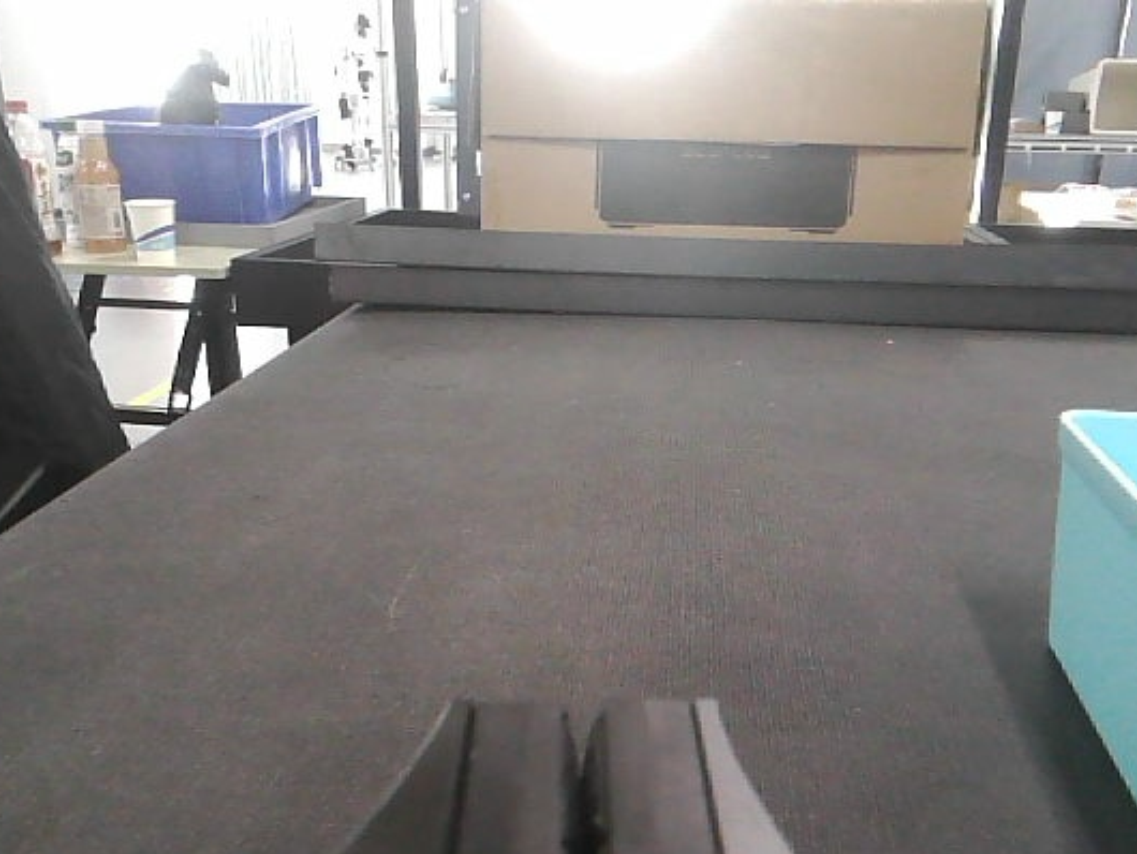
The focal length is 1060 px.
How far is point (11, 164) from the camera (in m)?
0.89
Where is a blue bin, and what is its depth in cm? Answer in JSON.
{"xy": [249, 170], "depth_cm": 159.5}
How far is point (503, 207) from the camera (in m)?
1.02
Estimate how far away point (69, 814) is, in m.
0.34
